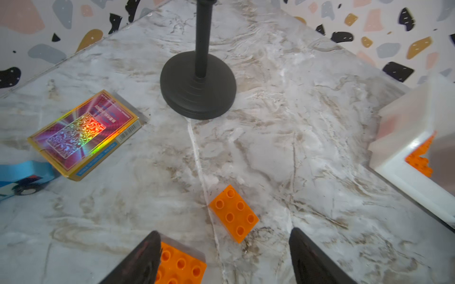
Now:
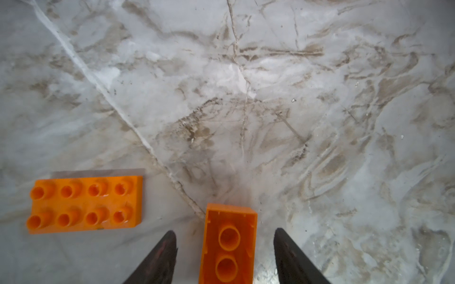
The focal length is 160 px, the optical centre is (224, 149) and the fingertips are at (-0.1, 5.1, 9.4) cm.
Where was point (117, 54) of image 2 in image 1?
[220, 169]
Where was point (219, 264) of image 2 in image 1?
out of view
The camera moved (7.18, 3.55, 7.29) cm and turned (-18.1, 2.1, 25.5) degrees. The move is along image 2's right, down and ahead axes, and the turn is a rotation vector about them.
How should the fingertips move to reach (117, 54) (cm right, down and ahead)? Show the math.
In image 1: (220, 169)
Lens distortion: small
Without the rotation = (220, 169) rotated by (18.1, -2.1, -25.5) degrees = (212, 121)
Parallax in x = 212 - 117 = 95 px
Pixels from centre = 212 - 224 = -12 px
Depth = (focal length × move right - pixels from centre × move ahead) / parallax = (160 × 7.18 - (-12) × 7.29) / 95 = (1148.8 - (-87.48)) / 95 = 1236.28 / 95 = 13.0 cm
Right of the camera ≈ -8.7 cm
Down from the camera ≈ -7.2 cm
From the fingertips = (right, down, depth) - fingertips = (-8.7, -7.2, 13.0) - (-0.1, 5.1, 9.4) = (-8.6, -12.3, 3.6) cm
Would closing now pinch that exact spot? no
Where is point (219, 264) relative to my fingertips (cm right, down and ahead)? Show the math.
In image 1: out of view, so can't triangulate
Depth by eye ≈ 9.5 cm
Right of the camera ≈ -0.3 cm
Down from the camera ≈ 6.4 cm
From the fingertips = (right, down, depth) - fingertips = (-0.3, 6.4, 9.5) - (-0.1, 5.1, 9.4) = (-0.2, 1.3, 0.1) cm
Would closing now pinch that exact spot? maybe
